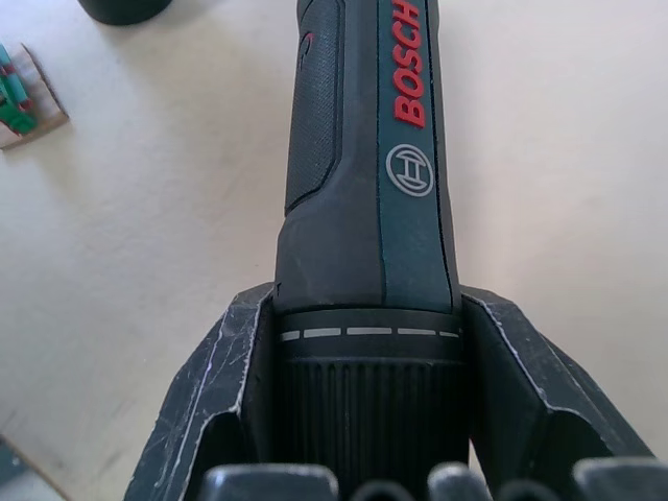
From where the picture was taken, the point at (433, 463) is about 7.1 cm away.
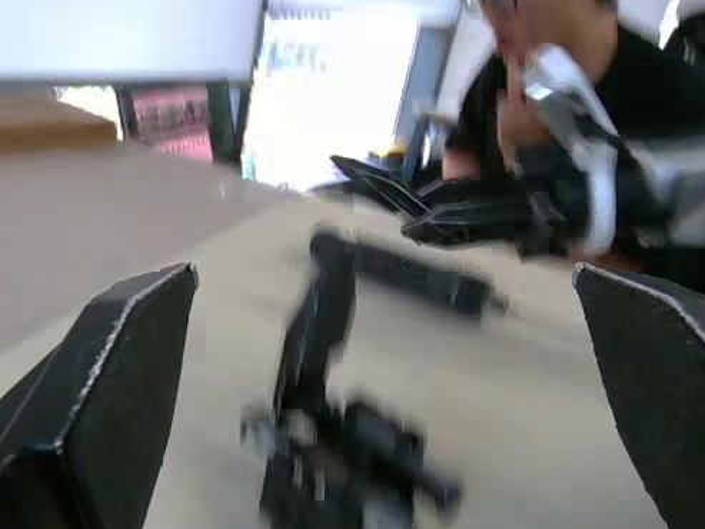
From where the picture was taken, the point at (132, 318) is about 7.4 cm away.
